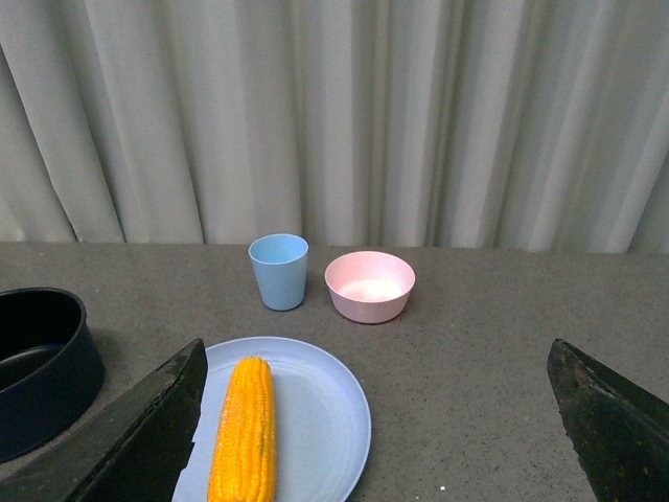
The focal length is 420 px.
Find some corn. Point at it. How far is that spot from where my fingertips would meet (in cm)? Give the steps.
Where the fingertips would meet: pixel (367, 349), depth ≈ 10.0 cm
Corn: pixel (241, 432), depth ≈ 34.2 cm
Ahead = object depth - fingertip depth = 34.2 - 10.0 = 24.2 cm
Right of the fingertips ≈ -8.5 cm
Down from the fingertips ≈ 12.3 cm
Straight-line distance = √(ahead² + right² + down²) = √(24.2² + (-8.5)² + 12.3²) = 28.4 cm
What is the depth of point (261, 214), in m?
0.69
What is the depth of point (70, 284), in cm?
62.6
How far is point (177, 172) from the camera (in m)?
0.66
